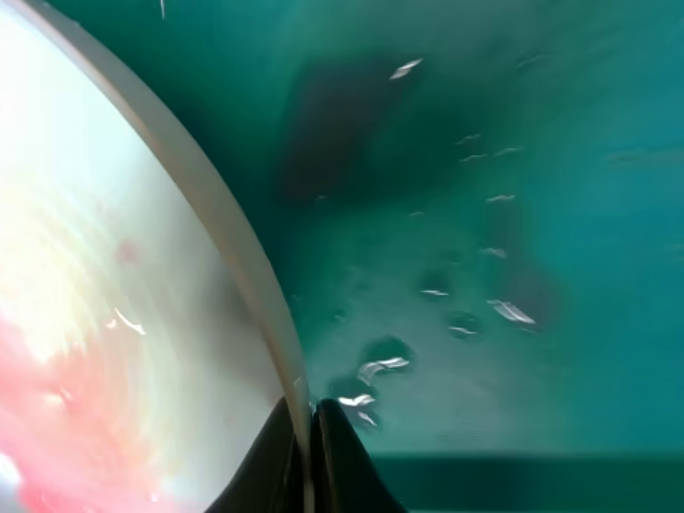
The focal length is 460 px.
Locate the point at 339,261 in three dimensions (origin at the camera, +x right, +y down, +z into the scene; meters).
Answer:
(-0.001, 0.001, 0.134)

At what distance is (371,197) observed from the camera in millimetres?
127

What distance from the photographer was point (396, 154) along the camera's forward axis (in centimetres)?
12.2

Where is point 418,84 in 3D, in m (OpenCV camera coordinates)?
(0.019, -0.043, 0.116)

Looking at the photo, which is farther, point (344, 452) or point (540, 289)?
point (540, 289)

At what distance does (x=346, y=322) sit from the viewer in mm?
140

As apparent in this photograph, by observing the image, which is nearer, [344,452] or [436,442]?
[344,452]

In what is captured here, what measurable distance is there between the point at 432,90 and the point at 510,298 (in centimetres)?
5.9

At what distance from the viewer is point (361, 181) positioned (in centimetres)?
12.6

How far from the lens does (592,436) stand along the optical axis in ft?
0.458

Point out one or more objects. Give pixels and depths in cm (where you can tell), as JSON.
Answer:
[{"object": "smeared plate", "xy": [40, 285]}, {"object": "wet tray floor", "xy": [539, 214], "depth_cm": 12.2}]

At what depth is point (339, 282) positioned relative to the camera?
0.445 ft

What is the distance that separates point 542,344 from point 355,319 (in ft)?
0.171

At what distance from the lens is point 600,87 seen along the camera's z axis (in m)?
0.111

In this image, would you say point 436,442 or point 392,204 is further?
point 436,442

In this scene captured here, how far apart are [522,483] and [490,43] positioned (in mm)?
128

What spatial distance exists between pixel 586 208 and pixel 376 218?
0.052 m

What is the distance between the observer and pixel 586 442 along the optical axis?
0.461 feet
